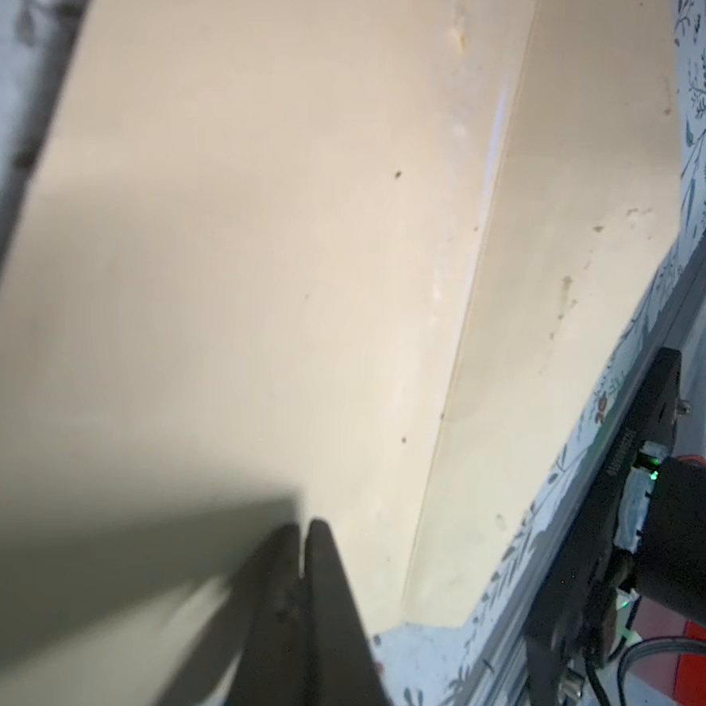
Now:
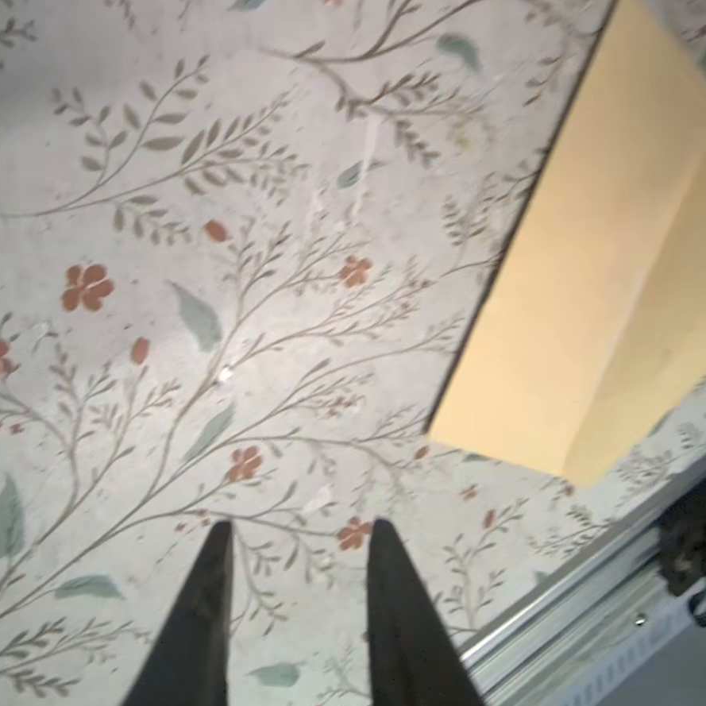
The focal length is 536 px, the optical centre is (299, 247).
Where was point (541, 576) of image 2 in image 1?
out of view
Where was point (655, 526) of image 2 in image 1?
[523, 638]
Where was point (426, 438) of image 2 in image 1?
out of view
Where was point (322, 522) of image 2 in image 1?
out of view
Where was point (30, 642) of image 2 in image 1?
out of view
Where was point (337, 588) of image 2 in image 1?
out of view
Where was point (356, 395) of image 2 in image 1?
out of view
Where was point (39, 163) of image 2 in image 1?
out of view
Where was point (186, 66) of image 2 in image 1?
out of view
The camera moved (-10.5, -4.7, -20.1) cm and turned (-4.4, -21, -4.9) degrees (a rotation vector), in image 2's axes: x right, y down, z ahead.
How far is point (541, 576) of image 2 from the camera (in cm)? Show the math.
Same point in image 1: out of view, so can't triangulate
Depth ≈ 32.9 cm
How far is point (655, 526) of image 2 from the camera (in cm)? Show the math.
Same point in image 1: (523, 638)
Lens distortion: small, but non-square pixels can throw off triangulation
Depth ≈ 37.1 cm
